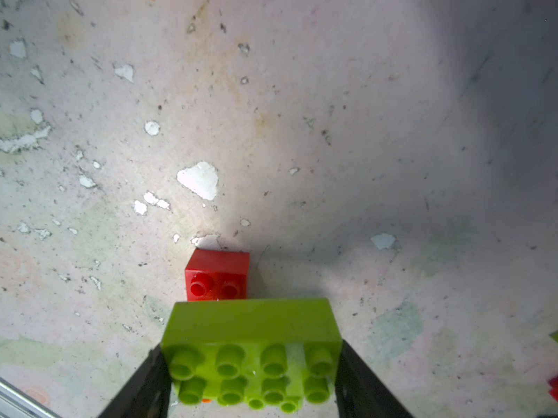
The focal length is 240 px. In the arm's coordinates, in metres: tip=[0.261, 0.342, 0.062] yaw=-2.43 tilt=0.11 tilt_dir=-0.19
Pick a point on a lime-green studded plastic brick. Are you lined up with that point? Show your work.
Lime-green studded plastic brick: pixel (255, 353)
Spot straight below the gripper: (246, 349)
Gap right in the image ≈ 0.004 m
Gap up in the image ≈ 0.010 m
Image right, in the arm's axes = (cos(yaw), sin(yaw)) = (cos(-2.43), sin(-2.43)) = (-0.757, -0.653)
Image up, in the arm's axes = (-sin(yaw), cos(yaw)) = (0.653, -0.757)
Move = gap right × image right + gap up × image up = 0.004 × (-0.757, -0.653) + 0.010 × (0.653, -0.757) = (0.004, -0.010) m
Goal = tip + move = (0.261, 0.342) + (0.004, -0.010) = (0.265, 0.332) m
Length of the move = √(0.004² + (-0.010)²) = 0.011 m
Lined up (within 0.02 m)? 0.011 < 0.02, so yes
